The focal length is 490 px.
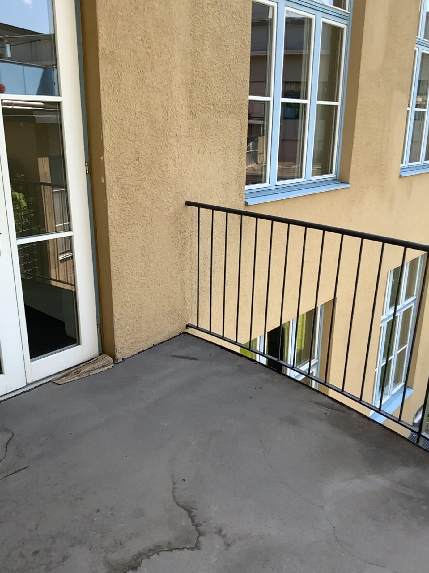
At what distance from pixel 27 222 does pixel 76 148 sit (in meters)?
0.54

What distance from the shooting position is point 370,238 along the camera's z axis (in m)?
2.63

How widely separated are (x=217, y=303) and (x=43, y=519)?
7.58 ft

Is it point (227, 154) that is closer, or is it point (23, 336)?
point (23, 336)

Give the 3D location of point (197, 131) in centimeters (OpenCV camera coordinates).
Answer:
(-12, -109, 347)

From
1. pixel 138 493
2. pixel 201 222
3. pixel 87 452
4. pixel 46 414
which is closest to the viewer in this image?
pixel 138 493

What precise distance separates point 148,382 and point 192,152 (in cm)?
162

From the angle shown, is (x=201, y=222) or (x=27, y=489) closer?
(x=27, y=489)

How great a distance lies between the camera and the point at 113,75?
9.41 feet

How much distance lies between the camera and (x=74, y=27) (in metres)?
2.79

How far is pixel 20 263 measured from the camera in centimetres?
286

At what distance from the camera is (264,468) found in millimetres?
2375

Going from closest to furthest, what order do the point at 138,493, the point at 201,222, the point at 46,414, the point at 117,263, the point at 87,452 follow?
the point at 138,493, the point at 87,452, the point at 46,414, the point at 117,263, the point at 201,222

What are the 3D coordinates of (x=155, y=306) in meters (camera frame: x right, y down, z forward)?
(-0.43, 0.14, 3.54)

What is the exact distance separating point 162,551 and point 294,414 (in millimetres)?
1144

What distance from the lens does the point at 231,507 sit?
2.13 meters

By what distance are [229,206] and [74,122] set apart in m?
1.41

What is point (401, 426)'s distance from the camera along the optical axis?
8.82 ft

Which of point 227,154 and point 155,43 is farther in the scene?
point 227,154

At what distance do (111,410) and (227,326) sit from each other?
1640 millimetres

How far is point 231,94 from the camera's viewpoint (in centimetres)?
367

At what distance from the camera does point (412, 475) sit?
2.34 meters

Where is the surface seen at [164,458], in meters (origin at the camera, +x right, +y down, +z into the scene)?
(-0.24, 0.84, 2.43)
